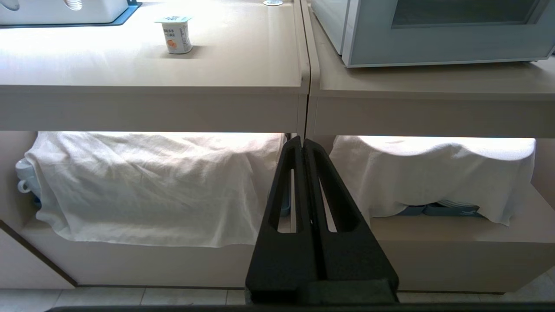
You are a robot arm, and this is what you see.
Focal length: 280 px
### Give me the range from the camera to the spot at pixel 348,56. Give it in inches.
I'd estimate 19.1 inches.

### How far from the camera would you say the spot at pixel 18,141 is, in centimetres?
Around 81.9 centimetres.

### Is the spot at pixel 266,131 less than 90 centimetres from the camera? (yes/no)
yes

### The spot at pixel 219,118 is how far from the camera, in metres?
I'd say 0.518 metres.

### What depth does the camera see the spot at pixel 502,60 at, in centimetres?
Maybe 51.2 centimetres.

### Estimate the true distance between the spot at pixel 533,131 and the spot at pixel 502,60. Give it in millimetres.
Looks like 151 millimetres.

